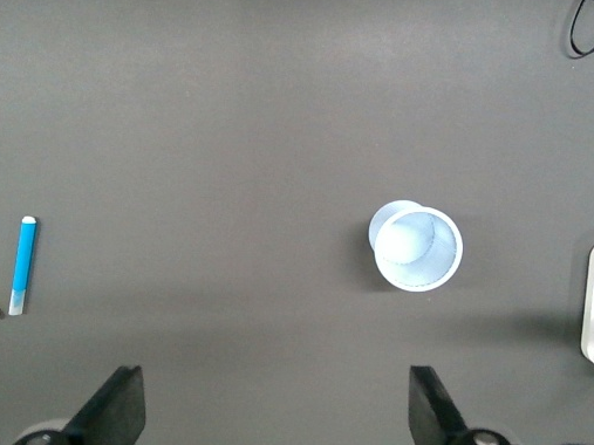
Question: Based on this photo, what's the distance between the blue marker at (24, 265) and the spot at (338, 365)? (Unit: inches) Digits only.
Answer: 16.8

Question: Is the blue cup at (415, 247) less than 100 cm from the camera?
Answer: yes

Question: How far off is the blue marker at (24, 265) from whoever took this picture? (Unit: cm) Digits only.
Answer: 57.9

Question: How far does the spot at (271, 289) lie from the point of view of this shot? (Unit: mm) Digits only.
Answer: 584

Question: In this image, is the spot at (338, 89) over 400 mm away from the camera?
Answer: yes

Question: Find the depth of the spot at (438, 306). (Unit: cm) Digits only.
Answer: 58.2

